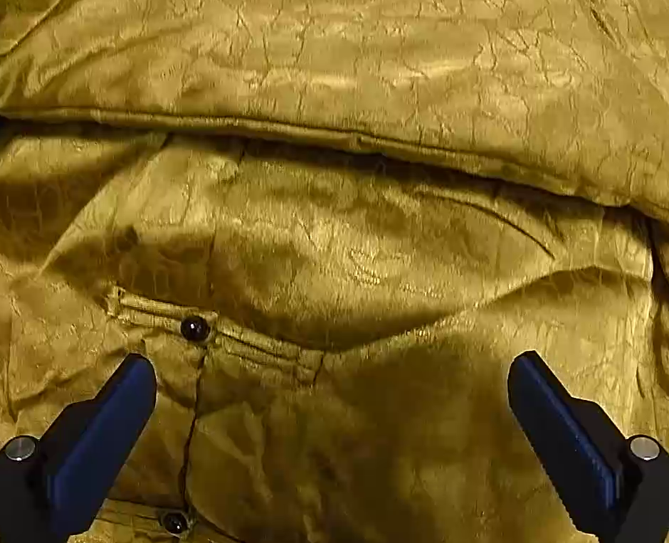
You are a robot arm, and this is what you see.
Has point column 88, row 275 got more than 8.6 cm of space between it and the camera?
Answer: Yes.
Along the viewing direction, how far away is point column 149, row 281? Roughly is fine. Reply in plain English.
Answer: Seen from the camera, point column 149, row 281 lies at a depth of 16 cm.
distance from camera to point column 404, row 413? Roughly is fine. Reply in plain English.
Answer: The camera is separated from point column 404, row 413 by 16 cm.
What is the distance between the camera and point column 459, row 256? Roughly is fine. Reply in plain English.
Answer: Along the camera's viewing axis, point column 459, row 256 is 16 cm out.
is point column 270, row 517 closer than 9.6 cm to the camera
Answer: No.
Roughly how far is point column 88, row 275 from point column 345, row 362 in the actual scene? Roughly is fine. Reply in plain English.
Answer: Measured in 3D, the distance from point column 88, row 275 to point column 345, row 362 is 11 cm.
